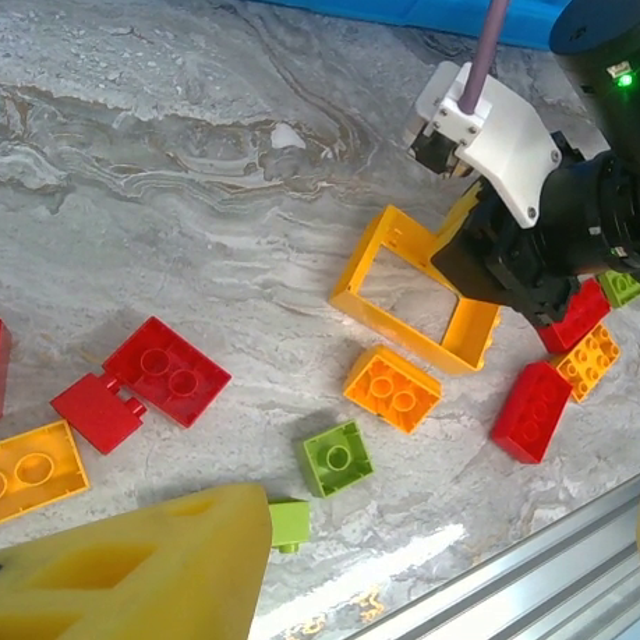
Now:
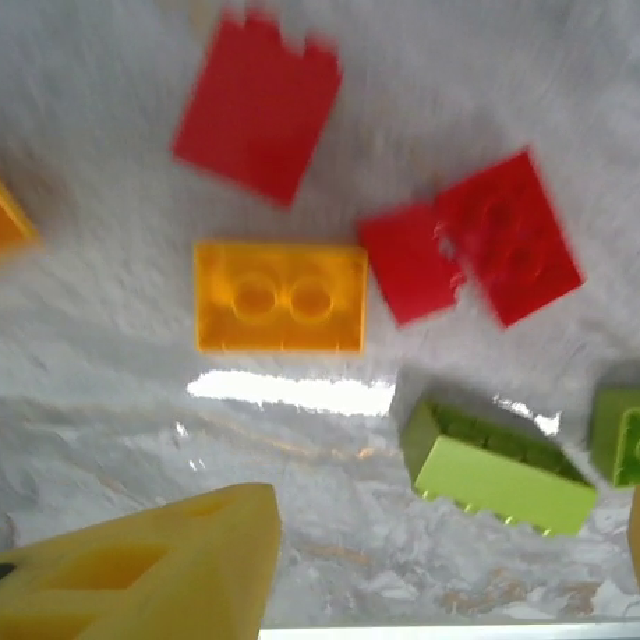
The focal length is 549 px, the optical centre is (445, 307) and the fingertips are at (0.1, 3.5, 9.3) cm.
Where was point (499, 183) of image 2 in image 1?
[144, 343]
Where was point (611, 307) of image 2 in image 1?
[276, 388]
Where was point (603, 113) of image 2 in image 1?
[208, 280]
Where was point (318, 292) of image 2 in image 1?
[39, 462]
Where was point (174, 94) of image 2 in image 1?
out of view
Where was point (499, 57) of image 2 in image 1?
[122, 275]
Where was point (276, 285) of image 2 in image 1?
[3, 472]
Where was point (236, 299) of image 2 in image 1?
out of view
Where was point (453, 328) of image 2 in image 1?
[167, 451]
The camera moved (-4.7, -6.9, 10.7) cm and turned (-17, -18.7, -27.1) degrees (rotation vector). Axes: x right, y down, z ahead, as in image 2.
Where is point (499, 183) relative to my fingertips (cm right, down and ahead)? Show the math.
Match in image 1: (144, 343)
Lens distortion: small
With the camera's turn undone = (144, 343) rotated by (17, 18.7, 27.1) degrees = (385, 93)
Parallax in x = 385 − 499 = -114 px
Pixels from centre = 385 − 445 = -60 px
Depth = (focal length × move right − pixels from centre × move ahead) ÷ parallax = (549 × (-4.7) − (-60) × 10.7) ÷ (-114) = (-2580.3 − (-642)) ÷ (-114) = -1938.3 ÷ (-114) = 17.0 cm
Right of the camera = (x − centre x) × depth ÷ focal length = (499 − 445) × 17.0 ÷ 549 = 1.7 cm
Down from the camera = (y − centre y) × depth ÷ focal length = (183 − 307) × 17.0 ÷ 549 = -3.8 cm
From the fingertips = (right, down, depth) − fingertips = (1.7, -3.8, 17.0) − (0.1, 3.5, 9.3) = (1.6, -7.3, 7.7) cm
Would closing now pinch that exact spot? no
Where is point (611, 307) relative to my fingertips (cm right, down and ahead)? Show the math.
Match in image 1: (276, 388)
Lens distortion: small
With the camera's turn undone = (276, 388) rotated by (17, 18.7, 27.1) degrees = (474, 186)
Parallax in x = 474 − 611 = -137 px
Pixels from centre = 474 − 445 = 29 px
Depth = (focal length × move right − pixels from centre × move ahead) ÷ parallax = (549 × (-4.7) − 29 × 10.7) ÷ (-137) = (-2580.3 − 310.3) ÷ (-137) = -2890.6 ÷ (-137) = 21.1 cm
Right of the camera = (x − centre x) × depth ÷ focal length = (611 − 445) × 21.1 ÷ 549 = 6.4 cm
Down from the camera = (y − centre y) × depth ÷ focal length = (307 − 307) × 21.1 ÷ 549 = 0.0 cm
From the fingertips = (right, down, depth) − fingertips = (6.4, 0.0, 21.1) − (0.1, 3.5, 9.3) = (6.3, -3.5, 11.8) cm
Would closing now pinch that exact spot? no
